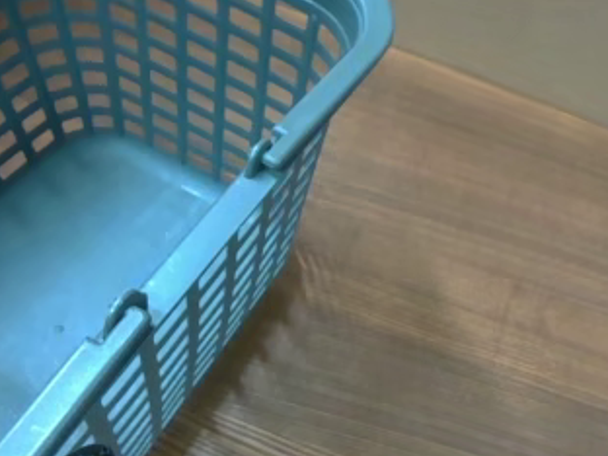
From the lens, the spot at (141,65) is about 566 mm away.
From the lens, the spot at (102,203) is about 618 mm away.
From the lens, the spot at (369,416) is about 523 mm away.
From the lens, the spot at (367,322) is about 575 mm away.
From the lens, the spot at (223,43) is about 492 mm away.
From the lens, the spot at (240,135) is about 555 mm away.
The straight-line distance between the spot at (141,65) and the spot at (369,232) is 250 mm.
